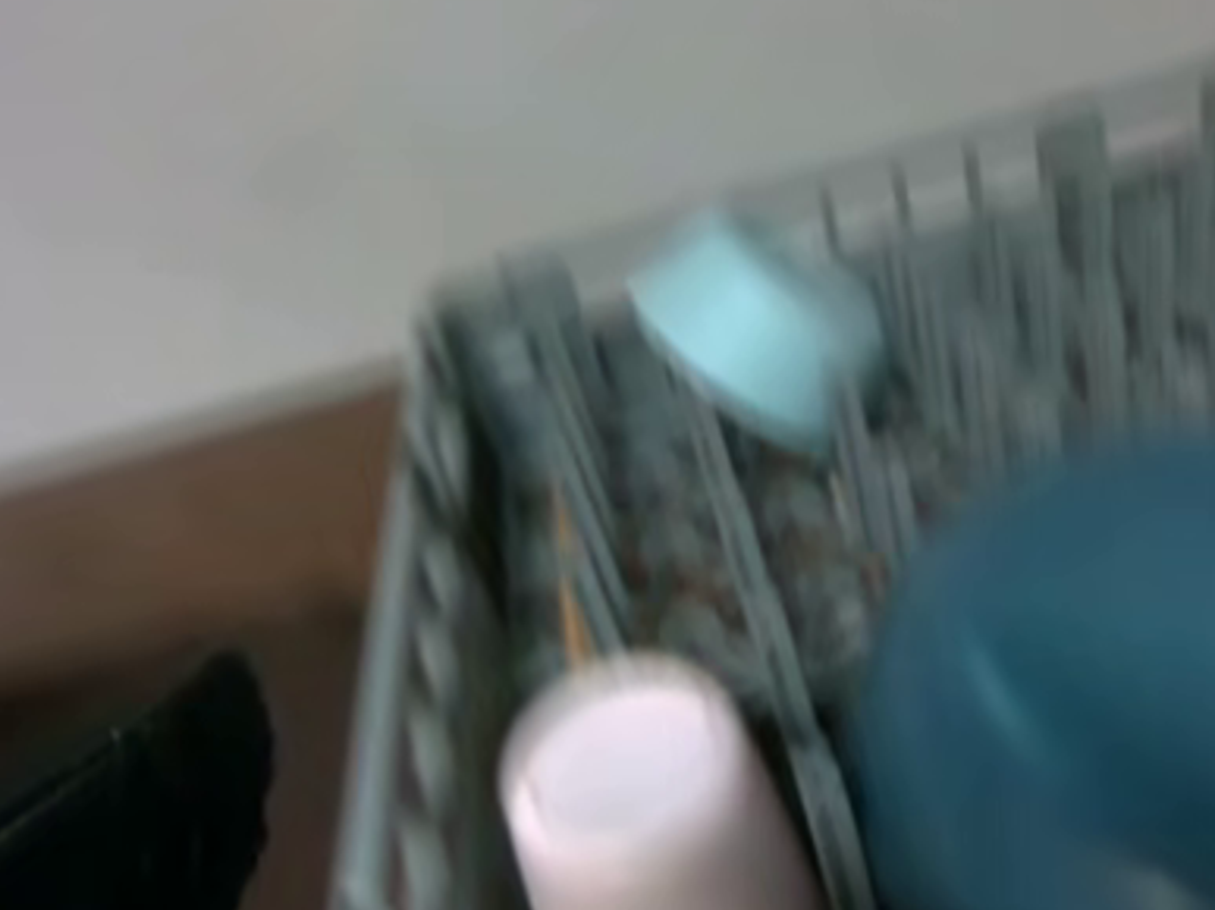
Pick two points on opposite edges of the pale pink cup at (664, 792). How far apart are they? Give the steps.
Real size ≈ 6.2 cm
Edges: (500, 792), (773, 792)
Size in pixels = 773 − 500 = 273 px
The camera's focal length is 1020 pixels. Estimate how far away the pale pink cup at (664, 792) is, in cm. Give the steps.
Distance from the camera = focal length × real size / size in pixels = 1020 × 6.2 / 273 = 23.2 cm
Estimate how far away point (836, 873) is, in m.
0.25
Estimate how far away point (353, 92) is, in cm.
57.1
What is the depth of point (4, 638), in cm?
49.7
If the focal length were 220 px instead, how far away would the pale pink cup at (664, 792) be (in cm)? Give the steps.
Distance from the camera = focal length × real size / size in pixels = 220 × 6.2 / 273 = 5.0 cm
